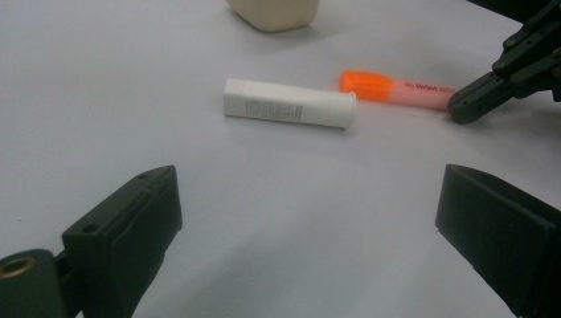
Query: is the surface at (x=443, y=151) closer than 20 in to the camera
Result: yes
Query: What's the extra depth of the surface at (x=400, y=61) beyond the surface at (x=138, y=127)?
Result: 4.8 in
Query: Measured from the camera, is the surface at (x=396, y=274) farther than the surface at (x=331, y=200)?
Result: no
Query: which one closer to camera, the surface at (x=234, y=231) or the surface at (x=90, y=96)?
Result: the surface at (x=234, y=231)
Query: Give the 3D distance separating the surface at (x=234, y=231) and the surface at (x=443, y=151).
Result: 6.5 in
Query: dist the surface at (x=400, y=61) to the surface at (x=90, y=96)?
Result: 11.1 in
